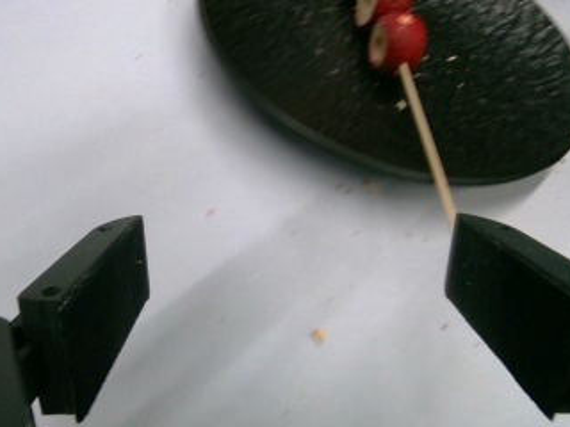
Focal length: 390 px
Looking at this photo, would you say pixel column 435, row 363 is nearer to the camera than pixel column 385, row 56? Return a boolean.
true
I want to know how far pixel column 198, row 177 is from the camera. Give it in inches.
6.3 inches
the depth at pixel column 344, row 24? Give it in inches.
8.6 inches
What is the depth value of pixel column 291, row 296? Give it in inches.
5.6 inches
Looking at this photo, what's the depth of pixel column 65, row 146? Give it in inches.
6.0 inches
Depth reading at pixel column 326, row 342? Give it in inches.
5.4 inches
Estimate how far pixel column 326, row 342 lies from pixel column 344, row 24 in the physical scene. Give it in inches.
6.8 inches
